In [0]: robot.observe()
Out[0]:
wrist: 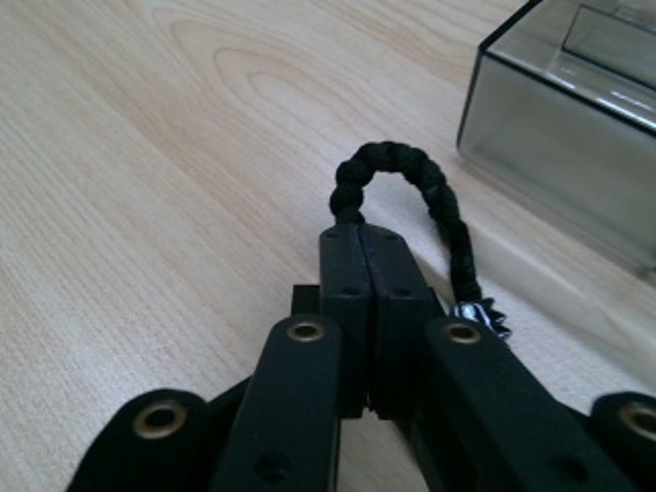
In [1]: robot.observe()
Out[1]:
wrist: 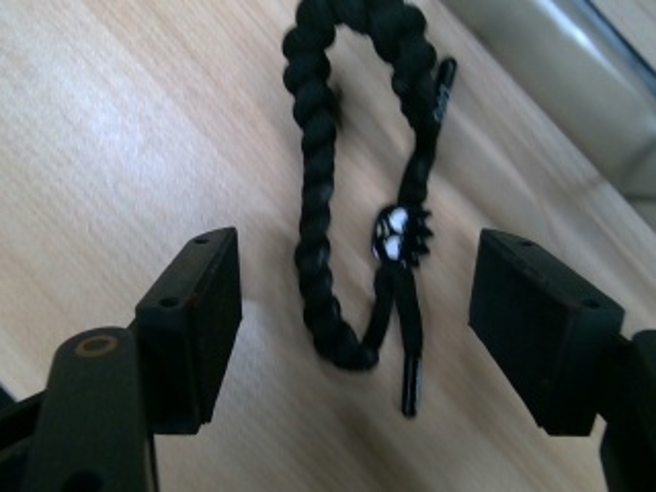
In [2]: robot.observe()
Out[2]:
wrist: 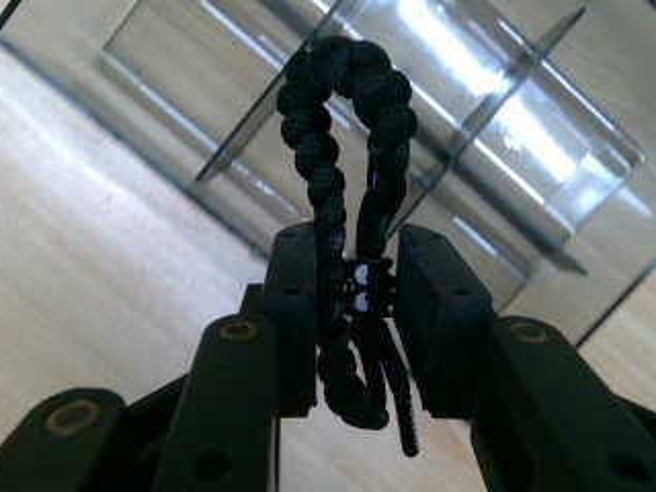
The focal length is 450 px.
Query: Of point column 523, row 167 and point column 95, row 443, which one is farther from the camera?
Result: point column 523, row 167
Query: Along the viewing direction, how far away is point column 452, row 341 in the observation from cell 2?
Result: 8 cm
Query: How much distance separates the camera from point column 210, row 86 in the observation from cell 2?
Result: 16 cm
